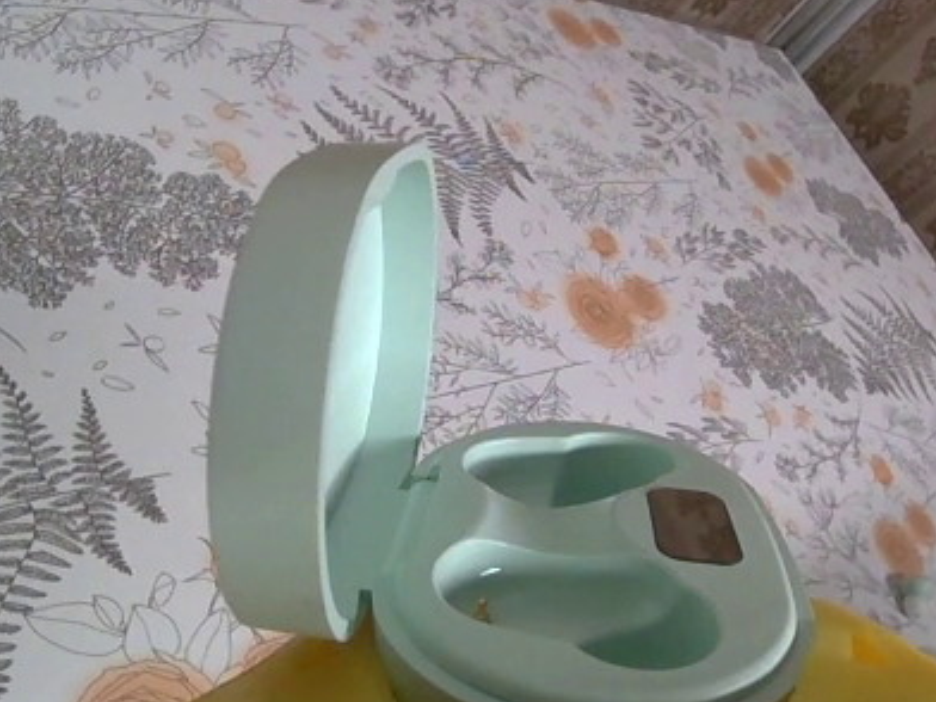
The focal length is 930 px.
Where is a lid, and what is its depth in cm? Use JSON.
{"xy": [321, 366], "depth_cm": 6.2}
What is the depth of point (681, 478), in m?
0.104
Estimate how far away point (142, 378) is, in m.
0.305
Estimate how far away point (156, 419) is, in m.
0.300
